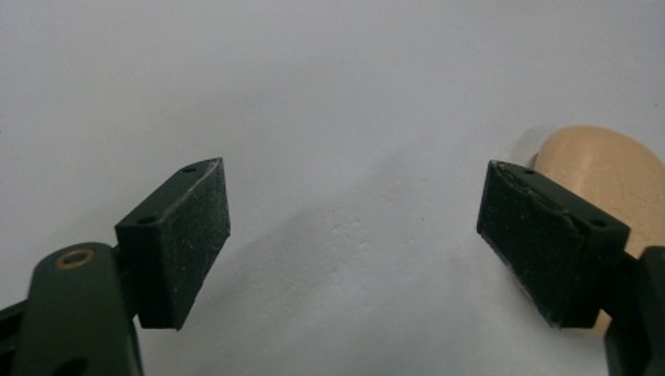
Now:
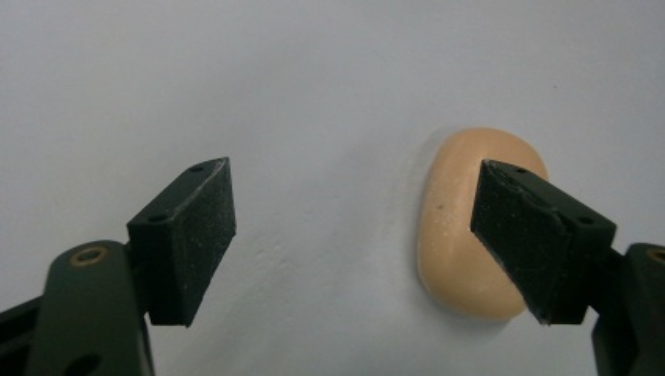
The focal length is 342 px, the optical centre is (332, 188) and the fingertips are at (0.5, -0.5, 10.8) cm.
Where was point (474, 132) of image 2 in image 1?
[578, 130]
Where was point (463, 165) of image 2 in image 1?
[572, 163]
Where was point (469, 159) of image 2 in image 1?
[579, 157]
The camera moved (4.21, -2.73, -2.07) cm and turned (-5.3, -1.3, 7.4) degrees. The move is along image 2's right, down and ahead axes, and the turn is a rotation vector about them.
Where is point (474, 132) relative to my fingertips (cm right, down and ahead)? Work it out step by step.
In image 1: (578, 130)
Lens distortion: small
With the camera's turn undone = (578, 130) rotated by (5.3, 1.3, -7.4) degrees = (584, 62)
Parallax in x = 584 - 474 = 110 px
Pixels from centre = 584 - 332 = 252 px
Depth = (focal length * move right - pixels from centre * move ahead) / parallax = (342 * 4.21 - 252 * (-2.07)) / 110 = (1439.82 - (-521.64)) / 110 = 1961.46 / 110 = 17.8 cm
Right of the camera = (x - centre x) * depth / focal length = (474 - 332) * 17.8 / 342 = 7.4 cm
Down from the camera = (y - centre y) * depth / focal length = (132 - 188) * 17.8 / 342 = -2.9 cm
Offset = (right, down, depth) - fingertips = (7.4, -2.9, 17.8) - (0.5, -0.5, 10.8) = (6.9, -2.4, 7.0) cm
Between the fingers? no
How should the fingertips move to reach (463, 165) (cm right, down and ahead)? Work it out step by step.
In image 1: (572, 163)
Lens distortion: small
With the camera's turn undone = (572, 163) rotated by (5.3, 1.3, -7.4) degrees = (580, 98)
Parallax in x = 580 - 463 = 117 px
Pixels from centre = 580 - 332 = 248 px
Depth = (focal length * move right - pixels from centre * move ahead) / parallax = (342 * 4.21 - 248 * (-2.07)) / 117 = (1439.82 - (-513.36)) / 117 = 1953.18 / 117 = 16.7 cm
Right of the camera = (x - centre x) * depth / focal length = (463 - 332) * 16.7 / 342 = 6.4 cm
Down from the camera = (y - centre y) * depth / focal length = (165 - 188) * 16.7 / 342 = -1.1 cm
Offset = (right, down, depth) - fingertips = (6.4, -1.1, 16.7) - (0.5, -0.5, 10.8) = (5.9, -0.6, 5.9) cm
Between the fingers? no
